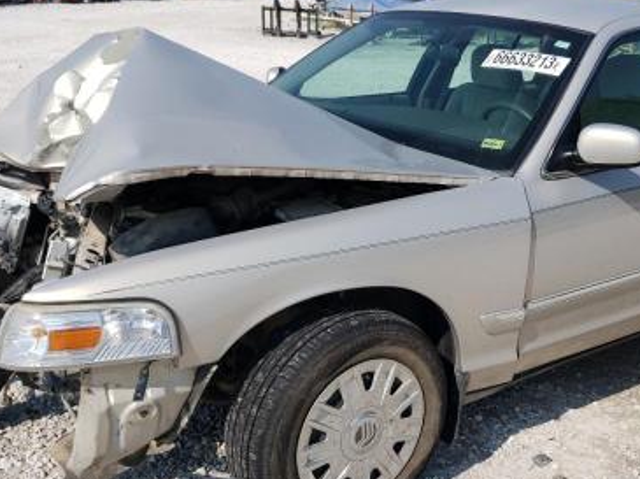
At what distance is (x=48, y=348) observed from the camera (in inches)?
103

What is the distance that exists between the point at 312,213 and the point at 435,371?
70cm

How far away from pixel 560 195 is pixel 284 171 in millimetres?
1065

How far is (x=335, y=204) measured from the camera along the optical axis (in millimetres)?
3309

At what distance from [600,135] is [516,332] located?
776 mm

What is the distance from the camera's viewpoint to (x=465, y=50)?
12.5 feet

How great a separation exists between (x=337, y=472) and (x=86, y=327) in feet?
3.17

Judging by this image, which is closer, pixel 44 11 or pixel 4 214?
pixel 4 214

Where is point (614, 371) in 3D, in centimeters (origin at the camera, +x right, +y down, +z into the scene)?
(146, 65, 437)

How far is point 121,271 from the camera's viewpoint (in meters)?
2.66

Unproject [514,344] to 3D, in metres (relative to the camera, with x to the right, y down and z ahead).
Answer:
(0.73, 0.39, 3.35)

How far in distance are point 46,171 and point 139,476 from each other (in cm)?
122

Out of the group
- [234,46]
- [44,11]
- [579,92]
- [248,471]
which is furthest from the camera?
[44,11]

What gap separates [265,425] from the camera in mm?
2784

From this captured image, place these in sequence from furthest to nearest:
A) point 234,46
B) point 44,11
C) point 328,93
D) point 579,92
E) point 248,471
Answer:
1. point 44,11
2. point 234,46
3. point 328,93
4. point 579,92
5. point 248,471

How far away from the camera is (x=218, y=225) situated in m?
3.25

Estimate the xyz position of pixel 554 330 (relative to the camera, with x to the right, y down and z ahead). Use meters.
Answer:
(0.92, 0.35, 3.47)

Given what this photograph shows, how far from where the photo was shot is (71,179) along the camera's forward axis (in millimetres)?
2825

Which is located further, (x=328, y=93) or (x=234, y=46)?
(x=234, y=46)

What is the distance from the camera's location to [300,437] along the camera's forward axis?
287cm

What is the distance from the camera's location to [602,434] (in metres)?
3.76

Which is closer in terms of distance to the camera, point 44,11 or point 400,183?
point 400,183

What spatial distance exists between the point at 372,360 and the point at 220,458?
3.03 feet
